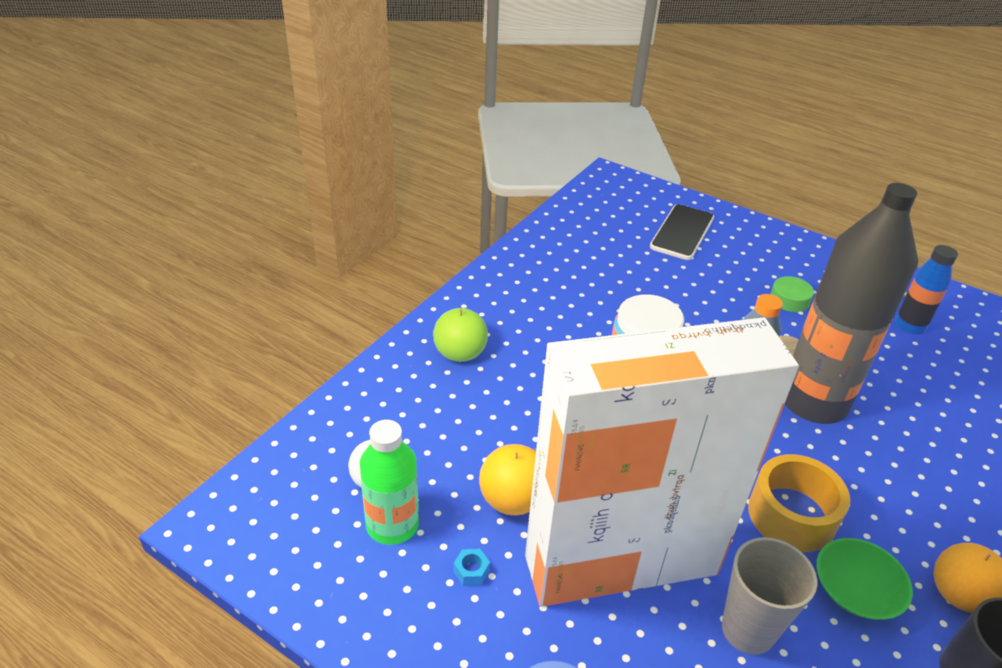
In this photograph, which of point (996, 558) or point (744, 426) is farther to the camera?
point (996, 558)

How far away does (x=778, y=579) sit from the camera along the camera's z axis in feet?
2.591

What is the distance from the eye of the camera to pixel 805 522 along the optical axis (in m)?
0.854

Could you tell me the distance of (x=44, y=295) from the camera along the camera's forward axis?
2174 millimetres

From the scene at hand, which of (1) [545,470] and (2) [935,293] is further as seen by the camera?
(2) [935,293]

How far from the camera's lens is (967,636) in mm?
748

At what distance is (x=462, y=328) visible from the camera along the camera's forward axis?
1.043 meters

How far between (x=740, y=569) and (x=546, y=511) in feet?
0.663

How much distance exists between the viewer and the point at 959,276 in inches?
94.89

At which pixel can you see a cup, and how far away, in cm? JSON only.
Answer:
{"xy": [771, 583], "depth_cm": 79.7}

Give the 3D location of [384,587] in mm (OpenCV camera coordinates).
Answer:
(-118, 256, 831)

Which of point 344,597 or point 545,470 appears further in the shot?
point 344,597

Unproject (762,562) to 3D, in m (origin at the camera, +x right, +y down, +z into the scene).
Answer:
(0.251, 0.220, 0.788)

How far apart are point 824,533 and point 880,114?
2814 mm

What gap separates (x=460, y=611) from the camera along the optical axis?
814 mm

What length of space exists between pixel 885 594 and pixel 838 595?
0.163ft

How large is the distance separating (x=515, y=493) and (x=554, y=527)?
0.426ft

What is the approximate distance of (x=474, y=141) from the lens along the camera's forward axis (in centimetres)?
290.8
